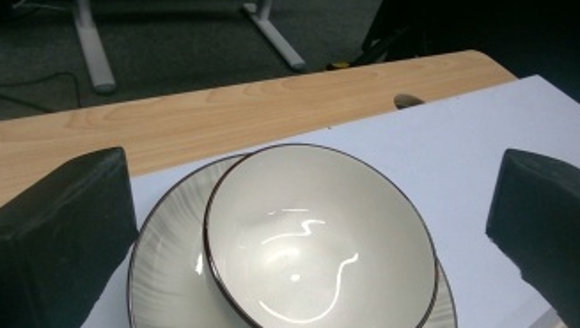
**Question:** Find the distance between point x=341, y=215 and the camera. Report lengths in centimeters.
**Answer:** About 22.7 cm.

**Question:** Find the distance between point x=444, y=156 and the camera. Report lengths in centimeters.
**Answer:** About 37.2 cm.

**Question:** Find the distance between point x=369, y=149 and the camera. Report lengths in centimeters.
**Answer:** About 34.9 cm.

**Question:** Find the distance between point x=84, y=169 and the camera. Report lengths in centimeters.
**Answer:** About 7.6 cm.

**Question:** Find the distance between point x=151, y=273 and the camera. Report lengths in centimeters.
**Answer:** About 19.8 cm.

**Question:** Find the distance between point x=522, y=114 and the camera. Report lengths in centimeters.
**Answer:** About 47.1 cm.

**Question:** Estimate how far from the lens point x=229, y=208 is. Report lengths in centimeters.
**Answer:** Approximately 20.0 cm.

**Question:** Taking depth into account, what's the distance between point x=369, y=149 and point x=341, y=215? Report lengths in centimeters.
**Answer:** I get 13.6 cm.

